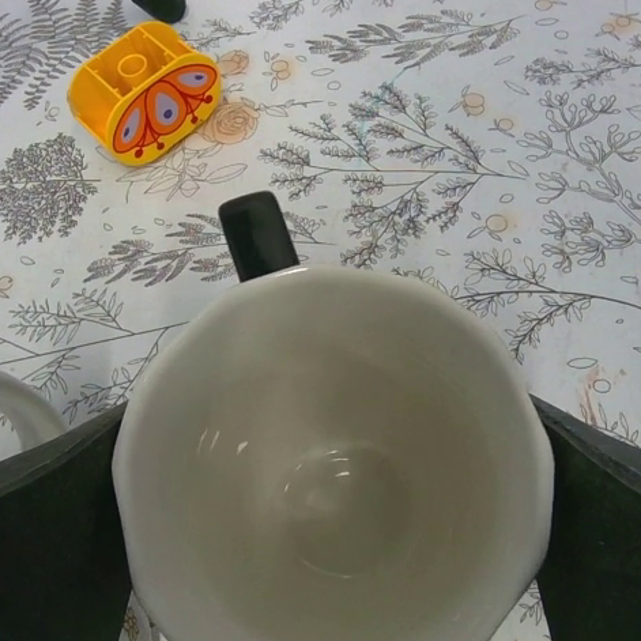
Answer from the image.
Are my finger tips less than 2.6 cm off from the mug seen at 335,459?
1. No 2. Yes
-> 2.
